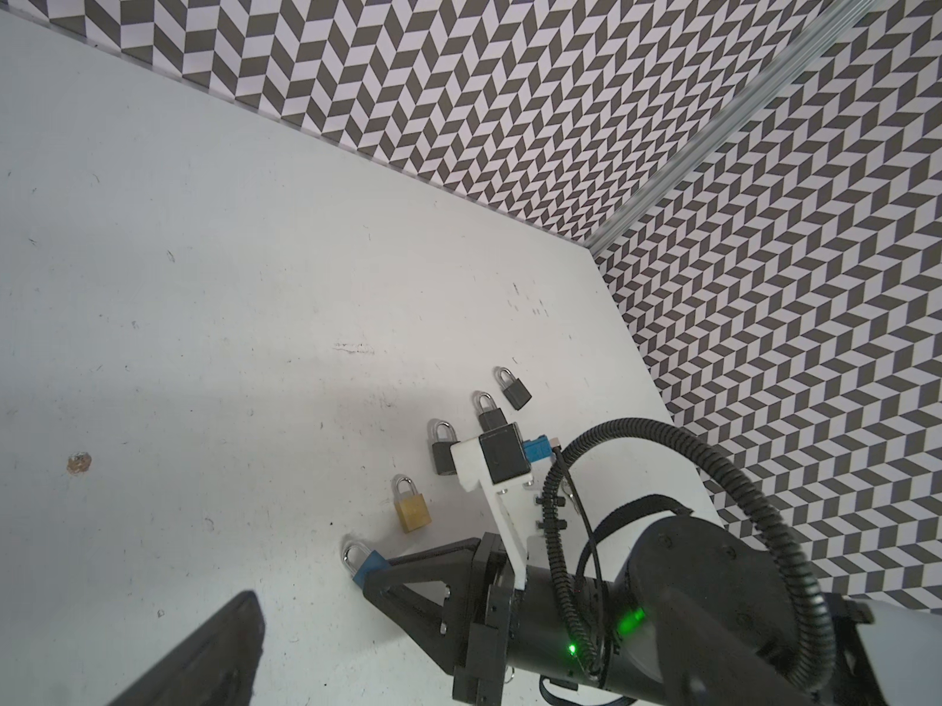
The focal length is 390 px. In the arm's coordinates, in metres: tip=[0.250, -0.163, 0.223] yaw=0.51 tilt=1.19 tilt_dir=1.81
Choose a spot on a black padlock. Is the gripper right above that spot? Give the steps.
Black padlock: at (515, 390)
Where the gripper would land: (255, 672)
Offset right in the image ≈ 0.222 m
Offset up in the image ≈ 0.269 m
Image right, in the arm's axes = (cos(yaw), sin(yaw)) = (cos(0.51), sin(0.51)) = (0.873, 0.488)
Image up, in the arm's axes = (-sin(yaw), cos(yaw)) = (-0.488, 0.873)
Move = offset right · image right + offset up · image up = 0.222 · (0.873, 0.488) + 0.269 · (-0.488, 0.873) = (0.063, 0.343) m
Target = tip + move = (0.250, -0.163) + (0.063, 0.343) = (0.313, 0.180) m
Distance to move = √(0.063² + 0.343²) = 0.349 m
Lined up (within 0.02 m)? 0.349 ≥ 0.02, so no
